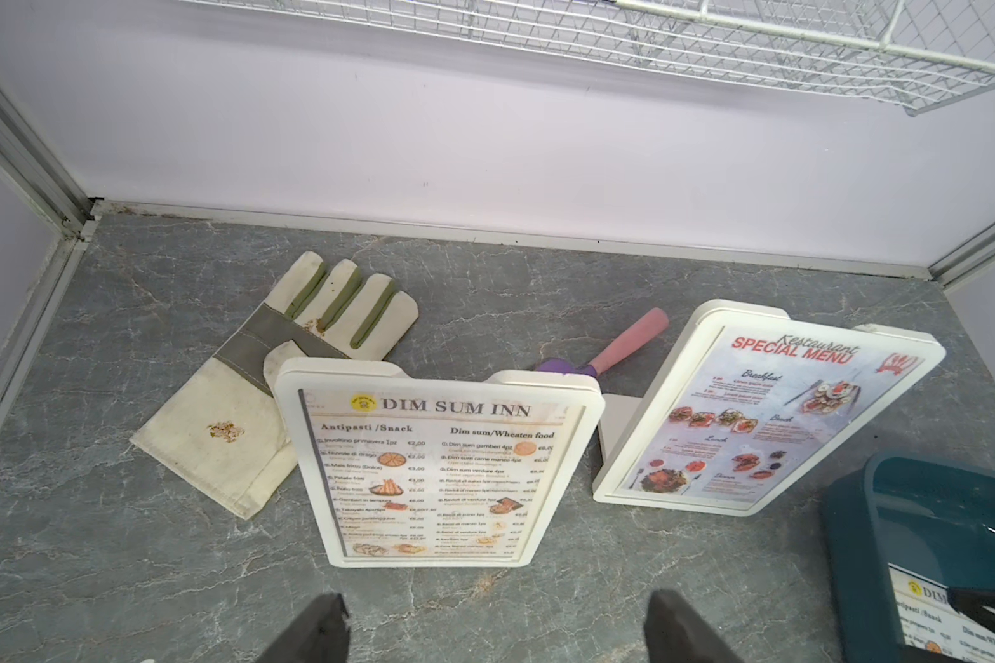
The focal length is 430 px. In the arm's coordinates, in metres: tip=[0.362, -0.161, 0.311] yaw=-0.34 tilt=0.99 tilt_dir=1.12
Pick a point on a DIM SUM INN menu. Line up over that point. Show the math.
DIM SUM INN menu: at (438, 469)
Going straight down, the gripper lands at: (428, 627)
Offset right in the image: about -0.005 m (measured parallel to the ground, though from here the point appears right of the landing spot)
Offset up in the image: about 0.079 m
Image right, in the arm's axes = (cos(yaw), sin(yaw)) = (cos(-0.34), sin(-0.34)) = (0.943, -0.333)
Image up, in the arm's axes = (-sin(yaw), cos(yaw)) = (0.333, 0.943)
Move = offset right * image right + offset up * image up = -0.005 * (0.943, -0.333) + 0.079 * (0.333, 0.943) = (0.022, 0.076) m
New position = tip + move = (0.362, -0.161) + (0.022, 0.076) = (0.384, -0.085) m
Distance to move = sqrt(0.022^2 + 0.076^2) = 0.079 m
Lined up to begin with (within 0.02 m)? 0.079 >= 0.02, so no
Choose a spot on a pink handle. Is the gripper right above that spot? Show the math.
Pink handle: at (645, 329)
Going straight down, the gripper lands at: (428, 627)
Offset right in the image: about 0.222 m
Offset up in the image: about 0.270 m
Image right, in the arm's axes = (cos(yaw), sin(yaw)) = (cos(-0.34), sin(-0.34)) = (0.943, -0.333)
Image up, in the arm's axes = (-sin(yaw), cos(yaw)) = (0.333, 0.943)
Move = offset right * image right + offset up * image up = 0.222 * (0.943, -0.333) + 0.270 * (0.333, 0.943) = (0.299, 0.181) m
New position = tip + move = (0.362, -0.161) + (0.299, 0.181) = (0.661, 0.020) m
Distance to move = sqrt(0.299^2 + 0.181^2) = 0.350 m
Lined up (within 0.02 m)? 0.350 >= 0.02, so no
